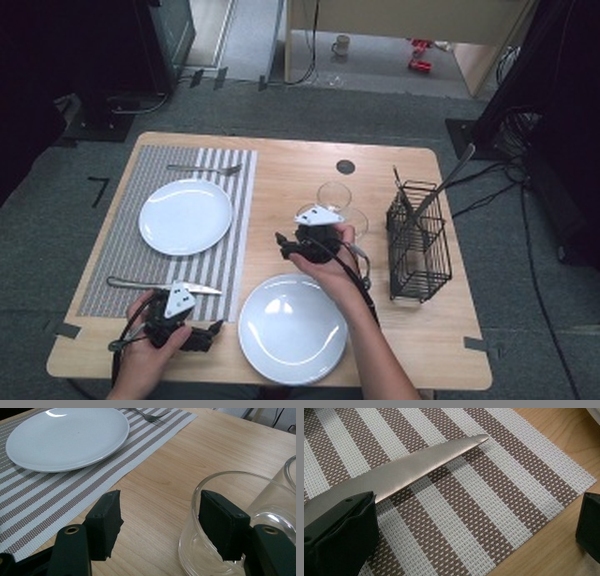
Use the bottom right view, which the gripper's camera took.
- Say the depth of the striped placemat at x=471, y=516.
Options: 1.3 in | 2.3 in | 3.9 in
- 3.9 in
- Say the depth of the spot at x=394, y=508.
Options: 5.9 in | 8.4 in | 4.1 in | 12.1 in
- 4.1 in
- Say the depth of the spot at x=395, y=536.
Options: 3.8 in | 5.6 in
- 3.8 in
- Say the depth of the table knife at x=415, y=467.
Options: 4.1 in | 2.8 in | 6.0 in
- 4.1 in
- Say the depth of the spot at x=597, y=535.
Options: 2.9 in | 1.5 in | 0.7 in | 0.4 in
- 2.9 in
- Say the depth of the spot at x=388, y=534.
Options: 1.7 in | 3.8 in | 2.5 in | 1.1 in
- 3.8 in
